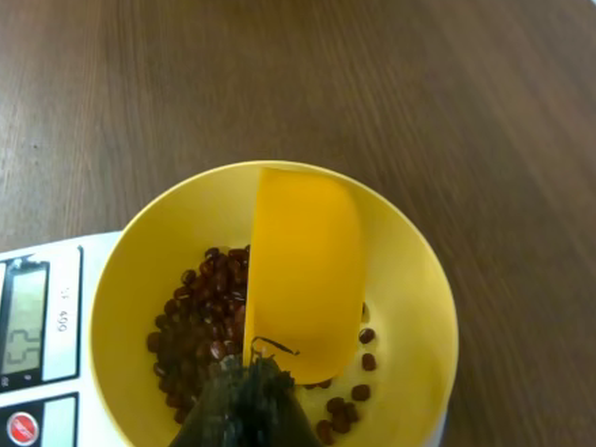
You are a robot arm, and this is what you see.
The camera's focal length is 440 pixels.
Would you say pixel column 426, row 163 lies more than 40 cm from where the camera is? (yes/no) No
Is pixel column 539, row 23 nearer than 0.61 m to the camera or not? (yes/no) Yes
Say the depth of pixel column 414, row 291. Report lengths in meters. It's 0.167 m away.
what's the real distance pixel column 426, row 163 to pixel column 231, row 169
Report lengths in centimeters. They're about 16.8 cm apart.
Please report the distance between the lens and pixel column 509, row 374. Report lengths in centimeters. It's 22.9 cm away.
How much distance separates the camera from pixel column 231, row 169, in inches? About 6.8 in from the camera.
